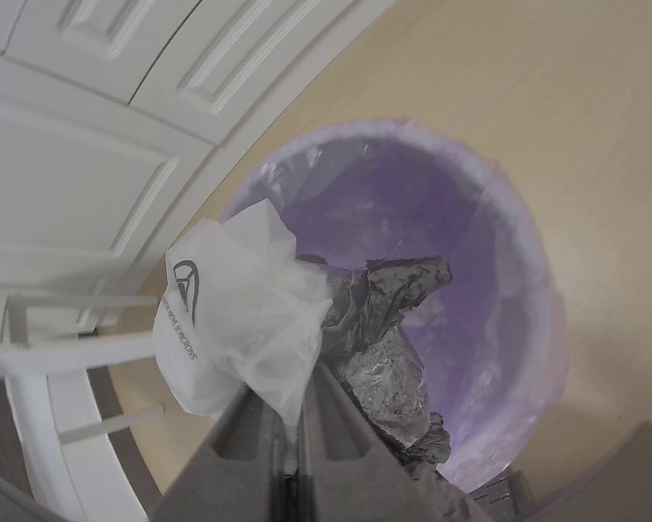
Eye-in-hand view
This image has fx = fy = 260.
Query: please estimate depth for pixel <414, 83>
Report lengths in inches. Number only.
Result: 13.7
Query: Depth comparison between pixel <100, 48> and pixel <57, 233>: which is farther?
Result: pixel <57, 233>
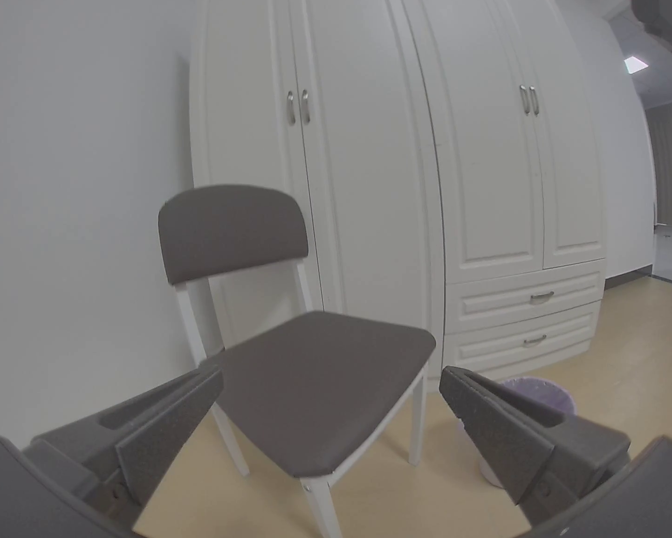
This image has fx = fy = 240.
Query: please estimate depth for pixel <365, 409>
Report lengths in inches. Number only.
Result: 12.1
